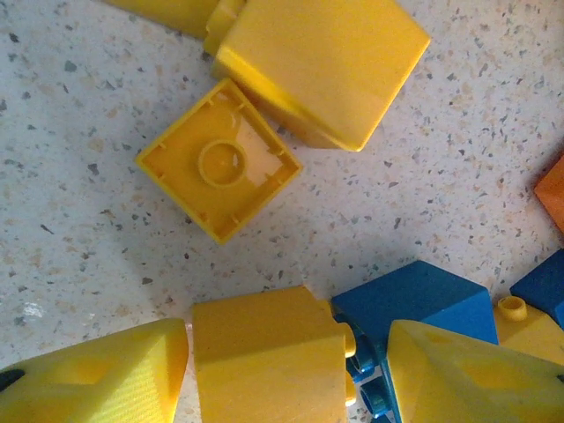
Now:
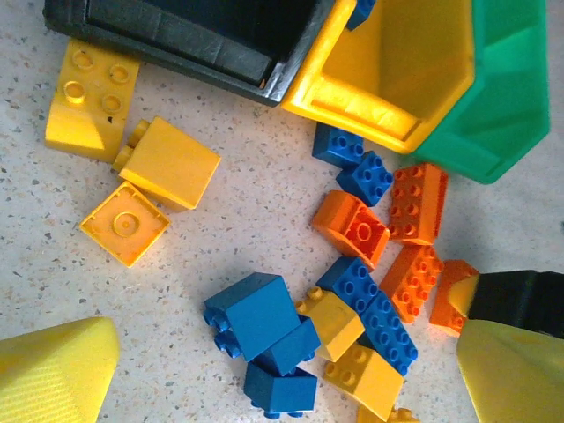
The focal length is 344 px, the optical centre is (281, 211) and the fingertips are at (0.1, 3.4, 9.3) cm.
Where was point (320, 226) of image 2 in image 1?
[546, 195]
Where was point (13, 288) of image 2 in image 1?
[42, 251]
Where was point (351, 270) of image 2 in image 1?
out of view
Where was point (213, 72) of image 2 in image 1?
out of view
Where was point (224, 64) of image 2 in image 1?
out of view
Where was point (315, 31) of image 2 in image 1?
out of view
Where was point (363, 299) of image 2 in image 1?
out of view
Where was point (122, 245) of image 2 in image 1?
[212, 200]
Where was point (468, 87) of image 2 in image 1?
out of view
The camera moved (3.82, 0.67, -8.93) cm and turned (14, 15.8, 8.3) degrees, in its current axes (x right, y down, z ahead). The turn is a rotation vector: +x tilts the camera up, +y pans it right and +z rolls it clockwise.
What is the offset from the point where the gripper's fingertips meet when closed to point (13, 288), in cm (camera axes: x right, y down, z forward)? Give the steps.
Same point in image 1: (42, 251)
Lens distortion: small
Corrected for the turn = (42, 251) rotated by (-14, -15.8, -8.3) degrees = (-152, 427)
Shift in x = -152 - 13 = -165 px
Pixels from centre = -152 - 281 = -433 px
Depth = (focal length * move right - pixels from centre * move ahead) / shift = (344 * 3.82 - (-433) * (-8.93)) / (-165) = (1314.08 - 3866.69) / (-165) = -2552.61 / (-165) = 15.5 cm
Right of the camera ≈ -12.3 cm
Down from the camera ≈ 3.5 cm
From the fingertips = (right, down, depth) - fingertips = (-12.3, 3.5, 15.5) - (0.1, 3.4, 9.3) = (-12.4, 0.1, 6.2) cm
Between the fingers? no
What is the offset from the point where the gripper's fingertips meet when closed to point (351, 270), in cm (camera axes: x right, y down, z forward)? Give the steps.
Same point in image 1: out of view, so can't triangulate
Depth ≈ 23.9 cm
Right of the camera = (x - centre x) * depth / focal length = (351 - 281) * 23.9 / 344 = 4.9 cm
Down from the camera = (y - centre y) * depth / focal length = (270 - 211) * 23.9 / 344 = 4.1 cm
From the fingertips = (right, down, depth) - fingertips = (4.9, 4.1, 23.9) - (0.1, 3.4, 9.3) = (4.8, 0.7, 14.6) cm
Between the fingers? no
